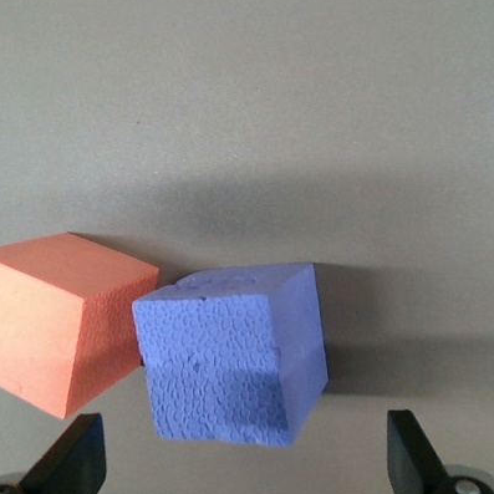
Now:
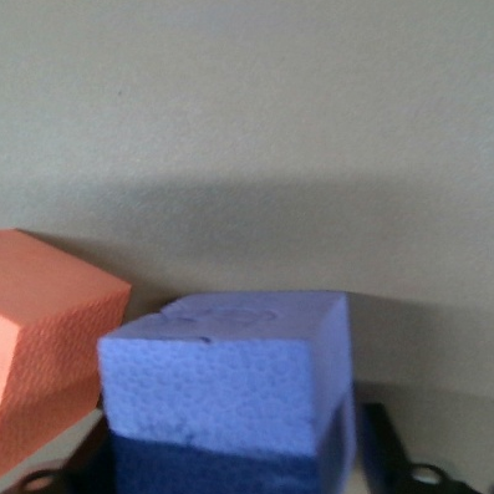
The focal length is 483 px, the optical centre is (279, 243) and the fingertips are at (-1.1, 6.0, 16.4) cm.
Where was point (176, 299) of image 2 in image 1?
[188, 274]
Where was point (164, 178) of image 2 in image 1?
[177, 184]
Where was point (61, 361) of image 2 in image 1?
[113, 325]
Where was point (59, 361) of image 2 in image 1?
[111, 325]
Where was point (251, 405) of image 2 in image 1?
[235, 340]
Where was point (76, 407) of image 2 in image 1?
[126, 362]
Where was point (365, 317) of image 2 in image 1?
[332, 282]
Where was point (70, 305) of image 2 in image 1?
[115, 284]
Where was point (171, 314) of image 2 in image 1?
[182, 284]
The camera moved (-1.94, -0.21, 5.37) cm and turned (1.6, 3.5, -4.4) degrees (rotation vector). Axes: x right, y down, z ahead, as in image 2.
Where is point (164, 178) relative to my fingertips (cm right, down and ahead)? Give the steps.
Same point in image 1: (177, 184)
Lens distortion: small
Without the rotation = (177, 184) rotated by (-1.6, -3.5, 4.4) degrees = (151, 188)
Shift in x = 151 - 164 = -13 px
Pixels from centre = 151 - 279 = -128 px
Depth = (focal length * move right - pixels from centre * move ahead) / shift = (483 * (-1.94) - (-128) * 5.37) / (-13) = (-937.02 - (-687.36)) / (-13) = -249.66 / (-13) = 19.2 cm
Right of the camera = (x - centre x) * depth / focal length = (164 - 279) * 19.2 / 483 = -4.6 cm
Down from the camera = (y - centre y) * depth / focal length = (178 - 243) * 19.2 / 483 = -2.6 cm
From the fingertips = (right, down, depth) - fingertips = (-4.6, -2.6, 19.2) - (-1.1, 6.0, 16.4) = (-3.5, -8.6, 2.8) cm
Between the fingers? no
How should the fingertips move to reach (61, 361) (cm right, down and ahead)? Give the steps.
Same point in image 1: (113, 325)
Lens distortion: small
Without the rotation = (113, 325) rotated by (-1.6, -3.5, 4.4) degrees = (72, 327)
Shift in y = 327 - 361 = -34 px
Pixels from centre = 327 - 243 = 84 px
Depth = (focal length * move down - pixels from centre * move ahead) / shift = (483 * (-0.21) - 84 * 5.37) / (-34) = (-101.43 - 451.08) / (-34) = -552.51 / (-34) = 16.3 cm
Right of the camera = (x - centre x) * depth / focal length = (61 - 279) * 16.3 / 483 = -7.4 cm
Down from the camera = (y - centre y) * depth / focal length = (361 - 243) * 16.3 / 483 = 4.0 cm
From the fingertips = (right, down, depth) - fingertips = (-7.4, 4.0, 16.3) - (-1.1, 6.0, 16.4) = (-6.3, -2.0, -0.1) cm
Between the fingers? no
